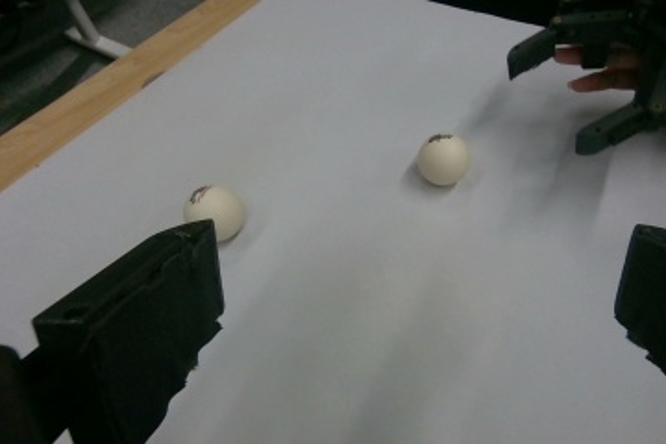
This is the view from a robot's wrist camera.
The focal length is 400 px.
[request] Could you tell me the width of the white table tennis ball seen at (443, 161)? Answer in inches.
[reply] Roughly 1.5 in.
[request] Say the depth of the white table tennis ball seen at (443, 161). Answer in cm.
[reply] Around 29.8 cm.
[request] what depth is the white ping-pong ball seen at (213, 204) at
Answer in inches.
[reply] Roughly 10.6 in from the viewpoint.
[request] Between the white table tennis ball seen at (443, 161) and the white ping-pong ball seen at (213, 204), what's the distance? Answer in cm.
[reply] Looks like 16.4 cm.
